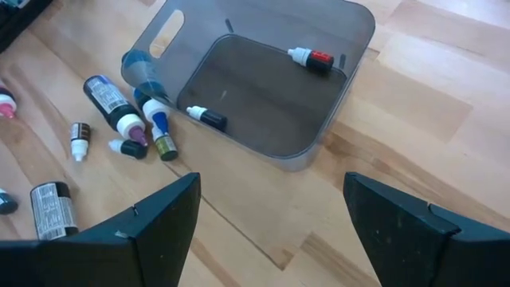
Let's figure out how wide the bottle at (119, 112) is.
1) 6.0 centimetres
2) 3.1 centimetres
2) 3.1 centimetres
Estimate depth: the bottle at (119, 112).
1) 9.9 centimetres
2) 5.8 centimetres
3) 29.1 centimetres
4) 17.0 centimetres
3) 29.1 centimetres
